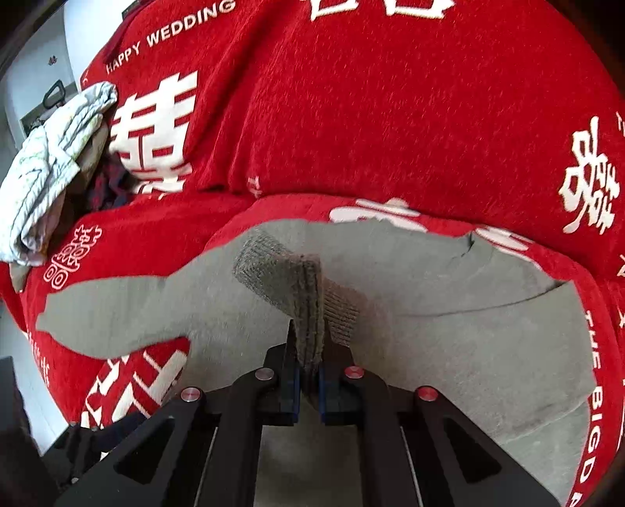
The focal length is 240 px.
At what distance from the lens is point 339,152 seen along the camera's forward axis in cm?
29.7

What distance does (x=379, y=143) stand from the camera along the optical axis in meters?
0.27

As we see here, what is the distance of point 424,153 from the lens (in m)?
0.25

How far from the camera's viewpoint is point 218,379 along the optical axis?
6.44 inches

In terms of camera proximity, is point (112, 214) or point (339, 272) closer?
point (339, 272)

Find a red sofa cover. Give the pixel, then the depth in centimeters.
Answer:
(391, 117), 23.8 centimeters

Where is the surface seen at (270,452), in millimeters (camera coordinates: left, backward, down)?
(24, -128, 128)

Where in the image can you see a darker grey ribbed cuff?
(289,280)

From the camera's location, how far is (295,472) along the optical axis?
0.12 m

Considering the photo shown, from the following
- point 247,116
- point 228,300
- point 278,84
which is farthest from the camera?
point 247,116

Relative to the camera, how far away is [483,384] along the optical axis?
0.14 m

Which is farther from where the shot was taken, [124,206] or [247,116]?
[124,206]

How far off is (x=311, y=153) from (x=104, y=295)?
0.37 metres

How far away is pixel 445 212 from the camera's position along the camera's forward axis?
30.0 cm

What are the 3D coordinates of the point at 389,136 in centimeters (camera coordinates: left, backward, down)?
(-10.3, -25.4, -16.1)

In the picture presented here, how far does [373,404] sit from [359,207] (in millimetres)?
315

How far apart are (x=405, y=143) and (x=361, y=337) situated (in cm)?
23.4

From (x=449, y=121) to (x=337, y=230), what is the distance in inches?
7.88

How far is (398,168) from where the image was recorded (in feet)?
0.92
